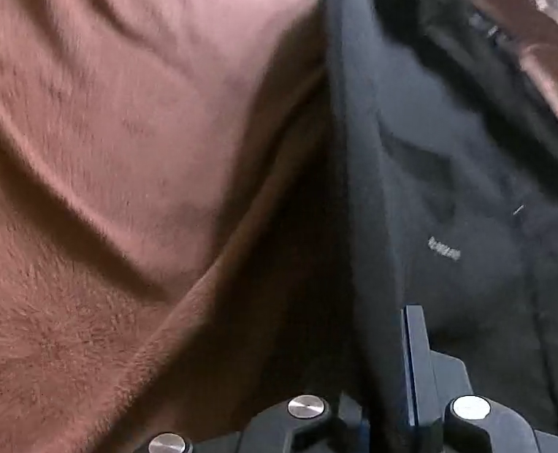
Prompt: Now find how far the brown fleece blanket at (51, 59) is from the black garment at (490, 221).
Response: 12.0 inches

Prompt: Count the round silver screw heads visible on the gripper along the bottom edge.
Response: There are three round silver screw heads visible.

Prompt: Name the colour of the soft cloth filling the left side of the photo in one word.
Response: Brown

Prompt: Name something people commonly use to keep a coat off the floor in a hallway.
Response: A wall hook

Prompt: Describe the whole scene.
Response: A soft, fuzzy brown cloth with loose folds fills the left side of the view. A black garment with a small pale mark on it takes up the right side. Dark gripper parts with shiny round screw heads show along the bottom edge.

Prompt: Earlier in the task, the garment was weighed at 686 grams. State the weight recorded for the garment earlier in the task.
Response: The garment weighed 686 grams.

